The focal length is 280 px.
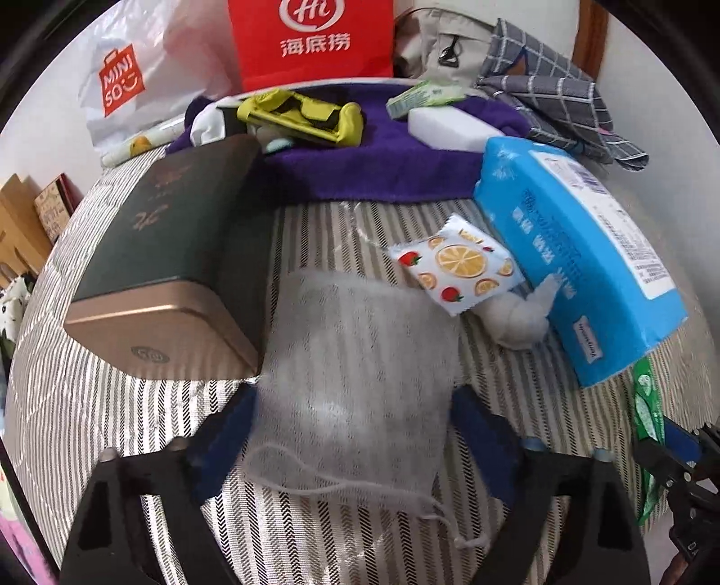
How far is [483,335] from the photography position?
0.433 feet

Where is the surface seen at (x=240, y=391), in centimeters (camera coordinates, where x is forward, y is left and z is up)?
(10.1, 4.6, -3.2)

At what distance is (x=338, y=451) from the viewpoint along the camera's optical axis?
10.6cm

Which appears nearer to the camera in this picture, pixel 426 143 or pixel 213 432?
pixel 213 432

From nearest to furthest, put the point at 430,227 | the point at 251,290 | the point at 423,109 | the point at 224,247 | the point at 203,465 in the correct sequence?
the point at 203,465, the point at 224,247, the point at 251,290, the point at 430,227, the point at 423,109

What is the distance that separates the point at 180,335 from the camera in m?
0.08

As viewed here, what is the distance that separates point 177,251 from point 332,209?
0.12m

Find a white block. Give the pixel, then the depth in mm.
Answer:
(450, 131), 182 mm

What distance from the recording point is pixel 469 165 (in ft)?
0.53

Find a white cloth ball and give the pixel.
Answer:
(513, 319)

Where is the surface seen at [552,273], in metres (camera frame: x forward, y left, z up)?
(0.122, -0.107, 0.021)

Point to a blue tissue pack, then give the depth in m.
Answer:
(580,266), 0.099 m

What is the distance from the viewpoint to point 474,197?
0.18 meters

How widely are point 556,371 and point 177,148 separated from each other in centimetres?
34.3

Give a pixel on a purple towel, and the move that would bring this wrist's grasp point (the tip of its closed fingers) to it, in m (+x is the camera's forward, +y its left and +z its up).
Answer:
[383,166], offset (0.029, -0.018, 0.129)

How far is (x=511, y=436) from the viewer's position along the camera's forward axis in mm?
69

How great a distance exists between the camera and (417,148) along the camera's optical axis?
0.15 metres

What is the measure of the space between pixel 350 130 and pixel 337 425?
0.691 ft

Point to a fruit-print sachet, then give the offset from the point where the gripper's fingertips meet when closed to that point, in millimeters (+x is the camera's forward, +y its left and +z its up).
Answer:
(458,266), offset (4, -53, 59)

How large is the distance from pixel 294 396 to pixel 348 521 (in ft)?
0.20

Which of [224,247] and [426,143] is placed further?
[426,143]

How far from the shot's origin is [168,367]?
10.2cm

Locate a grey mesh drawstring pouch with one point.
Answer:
[355, 383]
